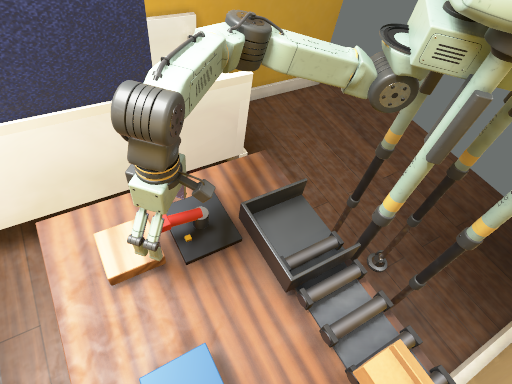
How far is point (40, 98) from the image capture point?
1008mm

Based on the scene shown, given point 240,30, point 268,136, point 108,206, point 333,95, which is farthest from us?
point 333,95

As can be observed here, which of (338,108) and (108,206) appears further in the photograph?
(338,108)

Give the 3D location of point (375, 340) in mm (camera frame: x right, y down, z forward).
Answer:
(206, 256, 575)

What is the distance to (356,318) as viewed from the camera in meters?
0.566

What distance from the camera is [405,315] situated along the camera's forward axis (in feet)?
4.792

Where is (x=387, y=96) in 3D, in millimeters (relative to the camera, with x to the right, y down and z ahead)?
(301, -218, 761)

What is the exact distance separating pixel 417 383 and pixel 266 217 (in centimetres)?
38.3

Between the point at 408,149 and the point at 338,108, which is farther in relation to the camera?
the point at 338,108

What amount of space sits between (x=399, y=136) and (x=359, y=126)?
1283 mm

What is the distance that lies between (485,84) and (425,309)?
1202 mm

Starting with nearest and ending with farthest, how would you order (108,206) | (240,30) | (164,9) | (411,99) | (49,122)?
(240,30), (108,206), (411,99), (49,122), (164,9)

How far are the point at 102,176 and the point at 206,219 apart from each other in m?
0.876

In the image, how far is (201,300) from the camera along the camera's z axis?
0.585m

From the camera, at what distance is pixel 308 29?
211.0cm

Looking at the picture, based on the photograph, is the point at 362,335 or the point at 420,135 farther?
the point at 420,135

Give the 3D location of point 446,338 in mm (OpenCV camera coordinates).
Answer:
(812, 624, 1420)

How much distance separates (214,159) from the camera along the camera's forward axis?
5.313 feet

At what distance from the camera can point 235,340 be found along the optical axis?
0.551 m

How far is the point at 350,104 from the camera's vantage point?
7.913 feet

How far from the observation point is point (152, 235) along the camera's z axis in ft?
1.657

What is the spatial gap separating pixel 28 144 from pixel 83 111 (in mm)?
205

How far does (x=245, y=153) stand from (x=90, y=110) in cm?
78.4
